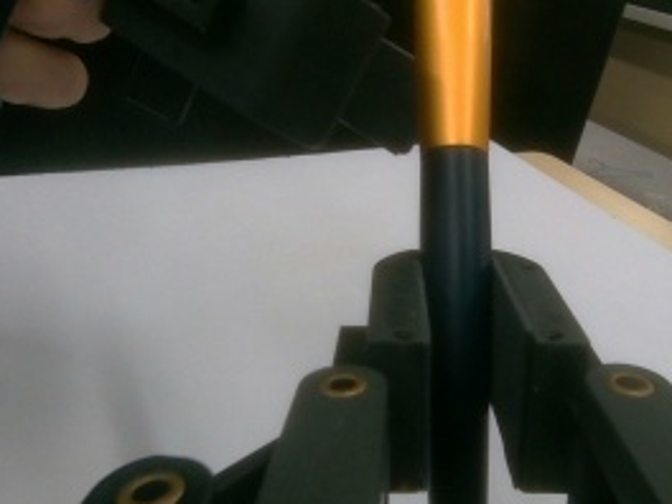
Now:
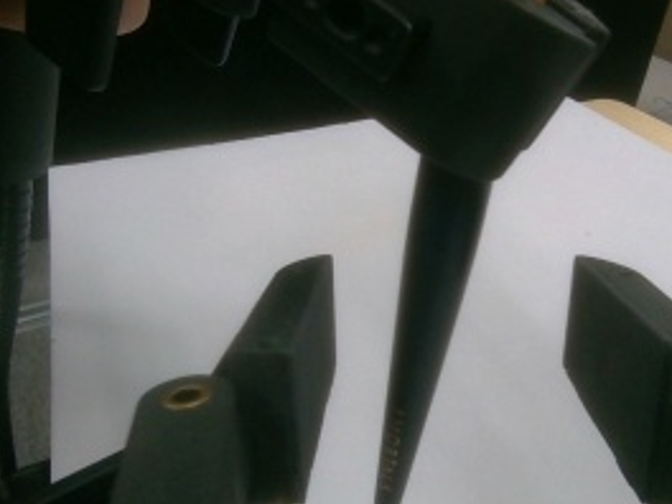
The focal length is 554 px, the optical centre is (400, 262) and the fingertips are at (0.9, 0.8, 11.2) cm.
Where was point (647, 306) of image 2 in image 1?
[530, 298]
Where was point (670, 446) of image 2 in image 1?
[538, 433]
